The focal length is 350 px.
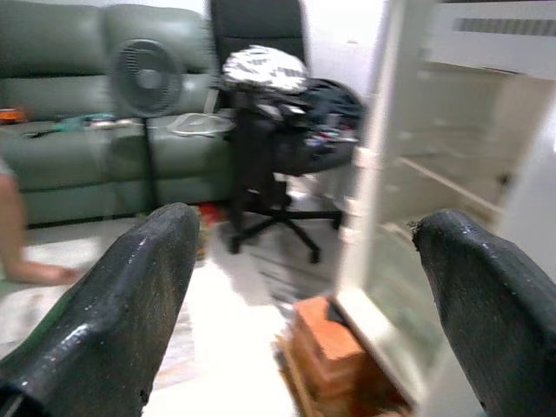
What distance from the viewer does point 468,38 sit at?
586 millimetres

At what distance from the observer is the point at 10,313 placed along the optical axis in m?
1.11

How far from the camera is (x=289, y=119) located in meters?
1.15

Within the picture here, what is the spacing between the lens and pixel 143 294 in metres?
0.07

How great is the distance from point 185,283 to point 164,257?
0.058 feet

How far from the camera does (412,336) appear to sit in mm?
797

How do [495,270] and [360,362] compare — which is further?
[360,362]

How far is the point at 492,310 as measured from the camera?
6.9 cm

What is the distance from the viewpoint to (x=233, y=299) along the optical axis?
1.20 metres

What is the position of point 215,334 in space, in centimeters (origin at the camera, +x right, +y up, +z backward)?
(-19.2, -39.8, -107.2)

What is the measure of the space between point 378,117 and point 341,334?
0.52 meters

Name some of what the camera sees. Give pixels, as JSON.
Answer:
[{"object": "grey sofa", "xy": [79, 166]}]

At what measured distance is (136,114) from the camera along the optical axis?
114.7 cm

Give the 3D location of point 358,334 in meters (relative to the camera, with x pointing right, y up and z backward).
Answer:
(0.191, -0.312, -0.842)

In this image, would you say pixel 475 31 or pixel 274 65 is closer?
pixel 475 31

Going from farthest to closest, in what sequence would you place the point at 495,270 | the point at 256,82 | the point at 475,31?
the point at 256,82 > the point at 475,31 > the point at 495,270

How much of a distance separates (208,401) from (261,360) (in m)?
0.18

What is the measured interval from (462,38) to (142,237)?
68.7 centimetres
